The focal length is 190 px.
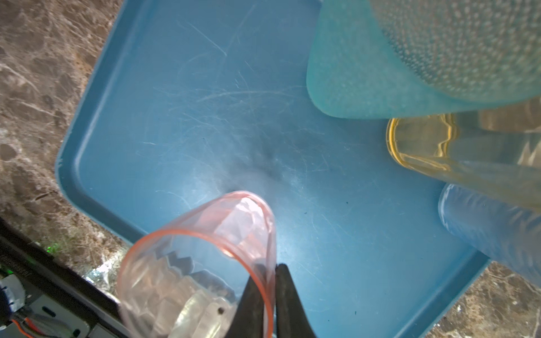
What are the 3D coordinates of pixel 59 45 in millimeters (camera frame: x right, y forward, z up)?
(-187, 168, 102)

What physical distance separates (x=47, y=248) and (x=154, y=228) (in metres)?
0.125

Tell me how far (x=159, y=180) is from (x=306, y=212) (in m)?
0.143

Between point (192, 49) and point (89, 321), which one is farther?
point (89, 321)

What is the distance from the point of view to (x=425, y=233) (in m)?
0.182

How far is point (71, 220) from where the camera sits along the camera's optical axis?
194 millimetres

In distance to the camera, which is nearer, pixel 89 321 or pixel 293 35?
pixel 293 35

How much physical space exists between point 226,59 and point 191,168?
0.314 ft

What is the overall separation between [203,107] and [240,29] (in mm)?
68

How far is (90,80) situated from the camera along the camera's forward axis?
15.9cm

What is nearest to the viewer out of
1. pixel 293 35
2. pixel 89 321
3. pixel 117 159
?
pixel 293 35

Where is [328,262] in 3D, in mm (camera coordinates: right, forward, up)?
(58, 189, -89)

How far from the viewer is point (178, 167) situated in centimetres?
17.7

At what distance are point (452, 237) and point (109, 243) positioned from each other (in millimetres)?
346

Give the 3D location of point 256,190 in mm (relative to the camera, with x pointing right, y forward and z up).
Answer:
(-13, 178, -21)

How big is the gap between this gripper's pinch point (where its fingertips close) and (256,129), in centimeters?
11.2

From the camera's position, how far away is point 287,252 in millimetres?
188

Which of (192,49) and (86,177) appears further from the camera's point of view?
(86,177)

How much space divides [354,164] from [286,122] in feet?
0.237

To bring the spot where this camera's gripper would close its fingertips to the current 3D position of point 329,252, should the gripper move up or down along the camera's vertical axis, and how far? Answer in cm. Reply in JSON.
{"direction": "down", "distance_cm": 2.9}

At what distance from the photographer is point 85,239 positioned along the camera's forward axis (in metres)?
0.197

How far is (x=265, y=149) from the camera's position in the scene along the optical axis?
0.565ft

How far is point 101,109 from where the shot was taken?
17.1cm

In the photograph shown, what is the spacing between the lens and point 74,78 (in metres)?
0.172

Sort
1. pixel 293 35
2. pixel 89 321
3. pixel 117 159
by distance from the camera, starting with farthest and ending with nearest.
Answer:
pixel 89 321 → pixel 117 159 → pixel 293 35

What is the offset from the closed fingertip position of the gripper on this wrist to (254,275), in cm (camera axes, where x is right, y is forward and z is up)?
(-0.6, -1.4, 0.7)

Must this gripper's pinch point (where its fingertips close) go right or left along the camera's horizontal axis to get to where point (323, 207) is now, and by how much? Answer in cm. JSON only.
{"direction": "right", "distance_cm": 5.2}
